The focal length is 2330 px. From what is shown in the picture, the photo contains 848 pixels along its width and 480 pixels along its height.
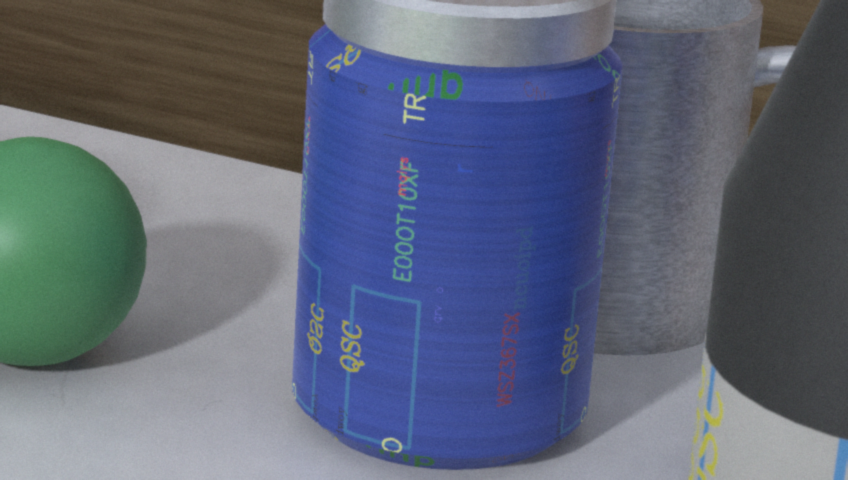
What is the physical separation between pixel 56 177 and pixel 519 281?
0.117 meters

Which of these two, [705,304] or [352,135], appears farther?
[705,304]

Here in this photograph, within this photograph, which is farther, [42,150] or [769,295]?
[42,150]

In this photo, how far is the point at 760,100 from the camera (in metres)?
1.007

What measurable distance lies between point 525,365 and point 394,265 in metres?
0.039

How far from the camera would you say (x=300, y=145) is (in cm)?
111.7

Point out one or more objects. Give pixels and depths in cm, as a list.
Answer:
- jar (454, 225): 51.7 cm

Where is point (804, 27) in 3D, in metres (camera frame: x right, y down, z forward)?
(0.161, -0.090, 0.989)

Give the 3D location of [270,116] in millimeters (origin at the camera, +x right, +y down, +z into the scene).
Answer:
(-74, -59, 1120)

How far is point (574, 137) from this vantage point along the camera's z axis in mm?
520

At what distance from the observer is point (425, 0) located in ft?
1.659

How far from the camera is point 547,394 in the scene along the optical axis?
1.778ft

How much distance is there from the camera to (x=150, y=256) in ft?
2.157

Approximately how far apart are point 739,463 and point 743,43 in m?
0.292

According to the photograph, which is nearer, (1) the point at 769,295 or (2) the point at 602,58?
(1) the point at 769,295

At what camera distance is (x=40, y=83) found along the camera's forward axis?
3.851 ft

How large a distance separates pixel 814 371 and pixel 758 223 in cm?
2.1

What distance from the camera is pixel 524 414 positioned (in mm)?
540
